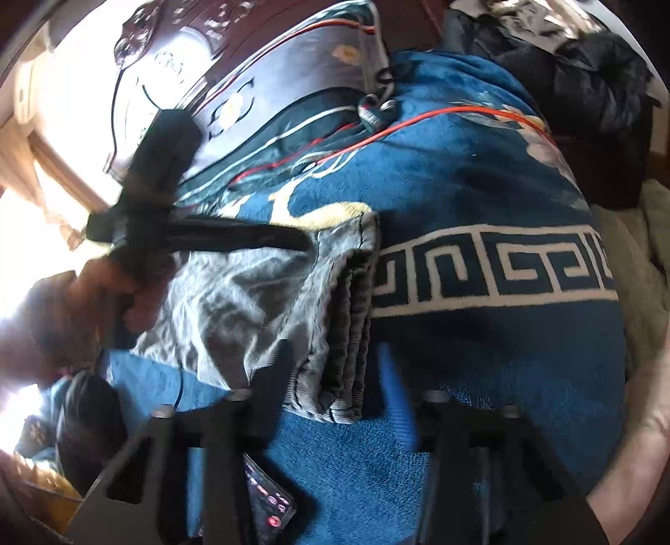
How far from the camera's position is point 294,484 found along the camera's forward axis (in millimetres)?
132

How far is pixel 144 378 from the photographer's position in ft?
1.047

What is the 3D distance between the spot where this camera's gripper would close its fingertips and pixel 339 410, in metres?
0.038

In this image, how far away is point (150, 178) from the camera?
119mm

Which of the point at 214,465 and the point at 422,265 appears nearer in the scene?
the point at 214,465

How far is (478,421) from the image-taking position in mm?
63

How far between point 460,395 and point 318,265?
0.490 feet

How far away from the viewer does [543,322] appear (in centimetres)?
11.3

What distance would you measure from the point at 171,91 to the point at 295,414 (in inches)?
46.29

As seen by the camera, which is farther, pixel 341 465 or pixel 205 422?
pixel 341 465

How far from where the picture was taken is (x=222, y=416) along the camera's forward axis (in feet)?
0.219

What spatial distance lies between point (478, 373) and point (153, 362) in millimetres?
429

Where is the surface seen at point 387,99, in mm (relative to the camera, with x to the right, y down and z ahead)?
(81, -264, 304)

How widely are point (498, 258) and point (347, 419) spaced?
0.137 meters

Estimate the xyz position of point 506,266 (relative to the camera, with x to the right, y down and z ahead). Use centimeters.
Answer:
(11.1, -0.8, 13.8)

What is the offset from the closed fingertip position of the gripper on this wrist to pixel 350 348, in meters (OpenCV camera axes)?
(0.010, 0.005, 0.023)

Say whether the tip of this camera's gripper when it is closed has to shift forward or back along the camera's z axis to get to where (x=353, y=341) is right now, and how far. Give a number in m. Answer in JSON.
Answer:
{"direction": "forward", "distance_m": 0.025}

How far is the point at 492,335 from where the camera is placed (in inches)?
4.90

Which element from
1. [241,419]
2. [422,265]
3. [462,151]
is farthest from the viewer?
[462,151]

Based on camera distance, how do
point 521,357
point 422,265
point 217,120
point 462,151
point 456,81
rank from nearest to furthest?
point 521,357, point 422,265, point 462,151, point 456,81, point 217,120

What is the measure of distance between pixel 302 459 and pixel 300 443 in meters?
0.012

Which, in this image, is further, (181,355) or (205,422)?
(181,355)

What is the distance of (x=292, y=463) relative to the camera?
142 mm

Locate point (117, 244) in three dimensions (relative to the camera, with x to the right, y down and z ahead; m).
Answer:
(-0.113, -0.019, 0.100)

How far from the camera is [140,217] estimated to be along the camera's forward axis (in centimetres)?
10.0

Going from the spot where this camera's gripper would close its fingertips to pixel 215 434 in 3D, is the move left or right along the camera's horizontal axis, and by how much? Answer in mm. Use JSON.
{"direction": "left", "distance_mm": 34}

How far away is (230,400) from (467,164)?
0.773 feet
